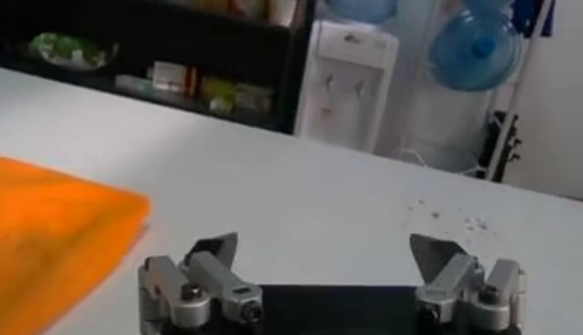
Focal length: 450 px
Which is closer: the spot at pixel (420, 210), the spot at pixel (167, 85)? spot at pixel (420, 210)
Which is closer: the spot at pixel (158, 3), the spot at pixel (326, 239)? spot at pixel (326, 239)
Which is closer: the spot at pixel (538, 298), the spot at pixel (535, 144)? spot at pixel (538, 298)
Give the depth of the spot at pixel (113, 30) relative to the camera. In m, please. No need to be exact. Number only. 2.0
Length of the straight line joining the spot at pixel (535, 144) and the spot at pixel (113, 30), in m? No need to be exact. Number only. 1.9
I need the actual distance from the spot at pixel (538, 298) to the spot at pixel (326, 239), not the on-screen one. In m, please. No need to be exact. Number only. 0.2
Not the pixel distance, the real one: how far is the spot at pixel (158, 3) from the spot at pixel (167, 85), in m? No need to be exact. Number only. 0.4
